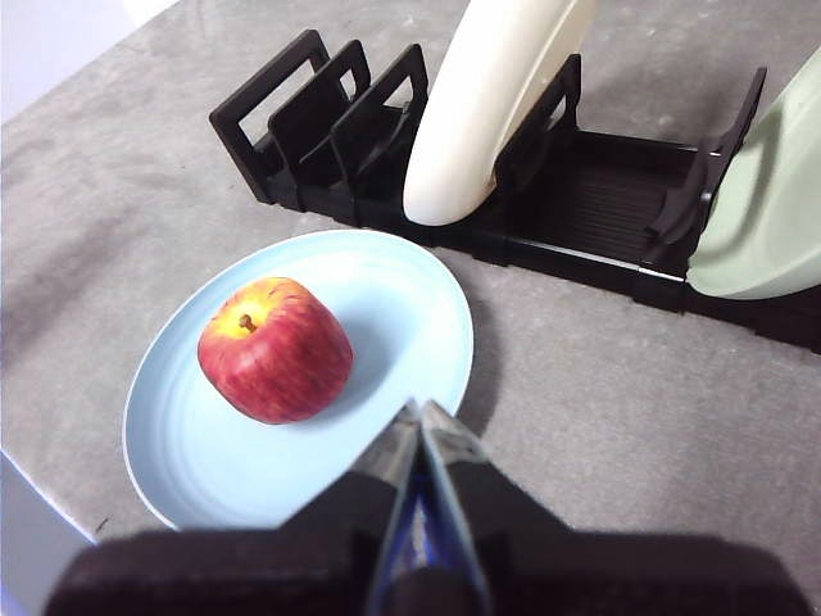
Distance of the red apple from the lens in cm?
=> 25.7 cm
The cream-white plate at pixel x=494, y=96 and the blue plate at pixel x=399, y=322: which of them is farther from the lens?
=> the blue plate
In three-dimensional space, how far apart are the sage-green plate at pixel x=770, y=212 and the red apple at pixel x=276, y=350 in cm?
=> 25.9 cm
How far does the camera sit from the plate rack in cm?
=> 36.2 cm
